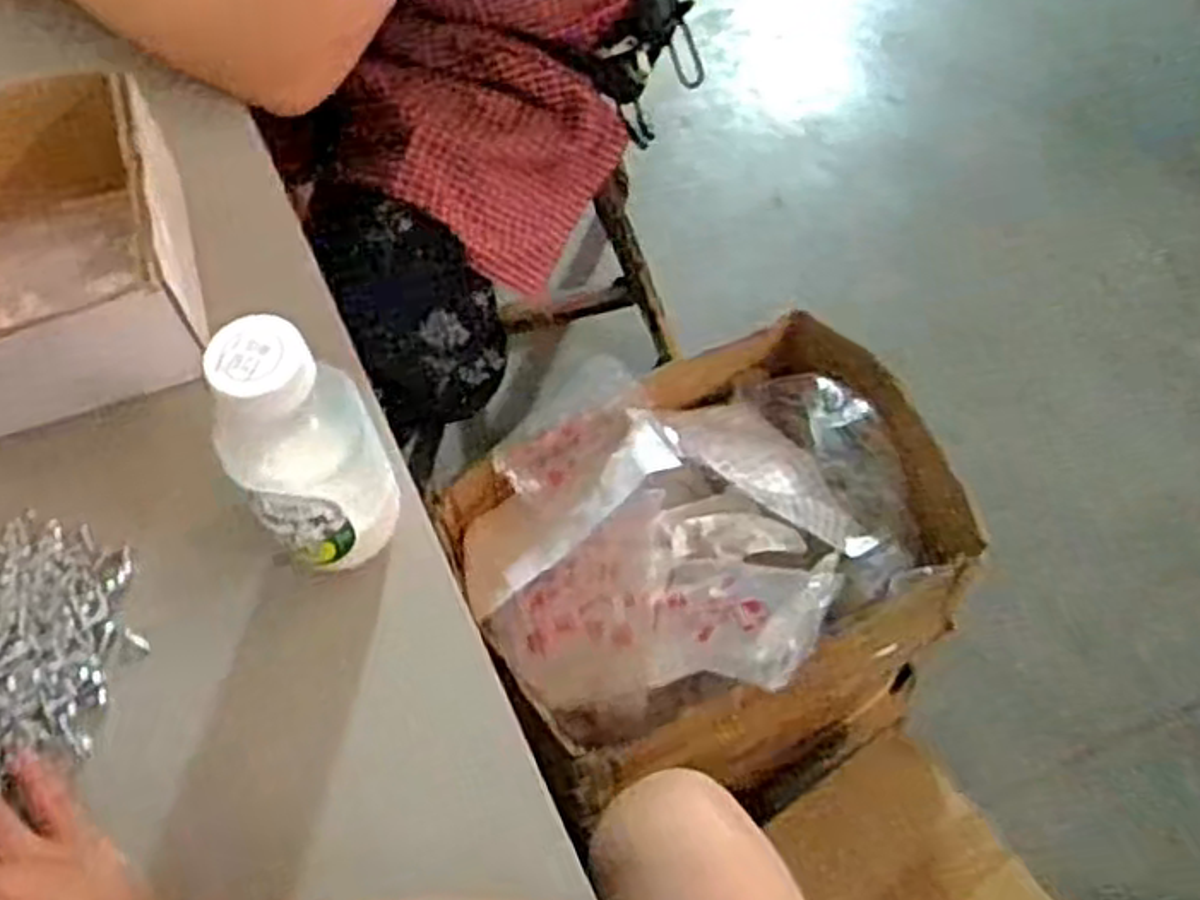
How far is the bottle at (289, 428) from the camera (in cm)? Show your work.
Edges: (235, 319), (359, 566)
Physical size ~ 12.2 cm
Size in pixels = sqrt((359 - 235)**2 + (566 - 319)**2) = 276 px
Focal length ~ 1080 px
Distance from the camera = focal length * physical size / size in pixels = 1080 * 12.2 / 276 = 47.7 cm
